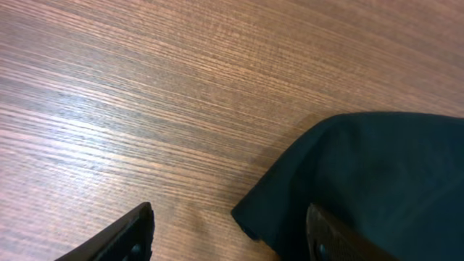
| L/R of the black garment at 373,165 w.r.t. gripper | Right. |
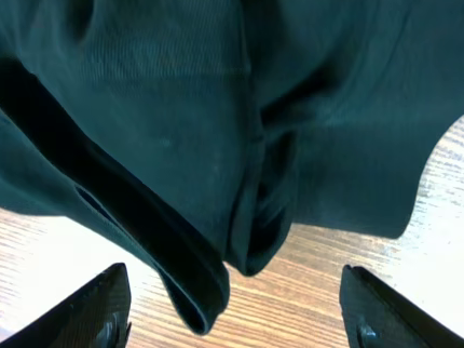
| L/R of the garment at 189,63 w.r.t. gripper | Left. |
